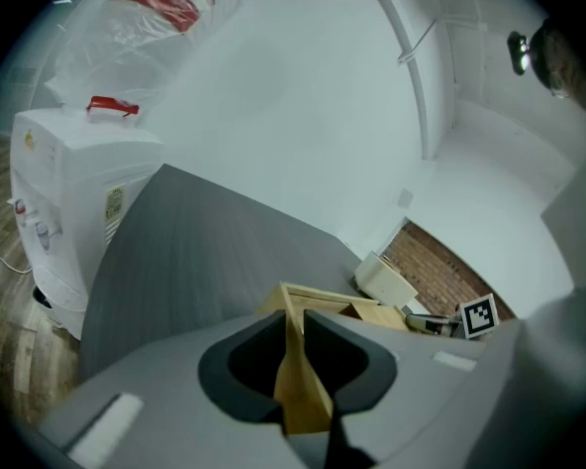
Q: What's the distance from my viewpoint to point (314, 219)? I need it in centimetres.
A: 94.8 cm.
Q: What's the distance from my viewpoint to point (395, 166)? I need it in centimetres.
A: 106.3 cm.
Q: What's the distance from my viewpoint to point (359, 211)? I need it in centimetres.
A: 118.1 cm.
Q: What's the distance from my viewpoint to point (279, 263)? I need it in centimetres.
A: 34.4 cm.
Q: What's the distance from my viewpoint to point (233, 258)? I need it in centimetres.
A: 25.9 cm.
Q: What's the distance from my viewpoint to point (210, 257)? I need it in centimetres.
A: 22.4 cm.
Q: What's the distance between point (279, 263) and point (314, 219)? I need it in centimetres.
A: 64.8 cm.
